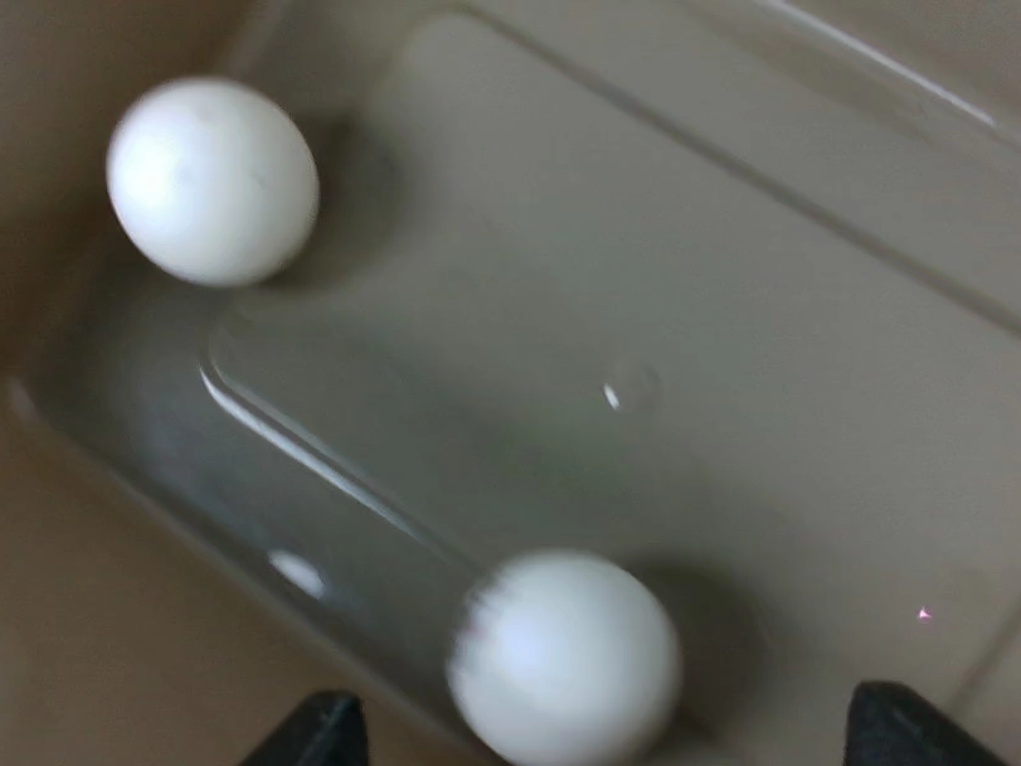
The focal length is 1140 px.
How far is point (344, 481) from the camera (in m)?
0.241
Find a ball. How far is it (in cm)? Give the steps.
Location: (212, 165)
Endpoints: (143, 251), (282, 111)
Apparent size = sqrt((282 - 143)^2 + (251 - 111)^2) = 197 px
Physical size: about 3.8 cm
Distance from the camera = focal length * physical size / apparent size = 1140 * 3.8 / 197 = 22.0 cm
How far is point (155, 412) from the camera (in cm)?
25.1
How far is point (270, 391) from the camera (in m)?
0.247
